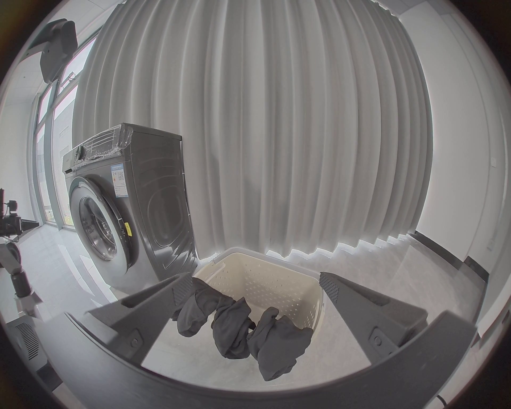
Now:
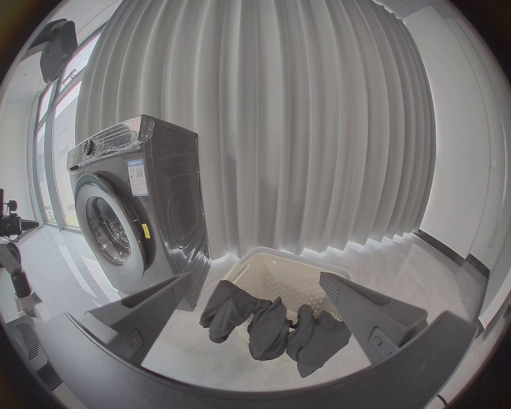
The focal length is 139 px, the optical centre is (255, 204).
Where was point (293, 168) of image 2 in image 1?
[277, 169]
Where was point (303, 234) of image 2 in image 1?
[289, 235]
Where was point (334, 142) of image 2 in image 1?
[320, 141]
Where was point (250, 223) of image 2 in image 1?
[236, 224]
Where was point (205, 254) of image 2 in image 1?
[191, 253]
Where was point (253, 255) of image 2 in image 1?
[229, 255]
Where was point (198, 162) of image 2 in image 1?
[183, 164]
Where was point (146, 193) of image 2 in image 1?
[126, 195]
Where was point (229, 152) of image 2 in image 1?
[213, 153]
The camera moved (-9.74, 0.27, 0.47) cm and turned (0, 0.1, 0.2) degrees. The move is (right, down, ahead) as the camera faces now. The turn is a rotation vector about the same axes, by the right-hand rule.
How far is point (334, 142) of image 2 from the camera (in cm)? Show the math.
Same point in image 1: (320, 141)
Lens distortion: too large to triangulate
Depth by eye ~ 73.2 cm
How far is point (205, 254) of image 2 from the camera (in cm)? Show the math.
Same point in image 1: (191, 253)
Lens distortion: too large to triangulate
Depth by eye ~ 78.6 cm
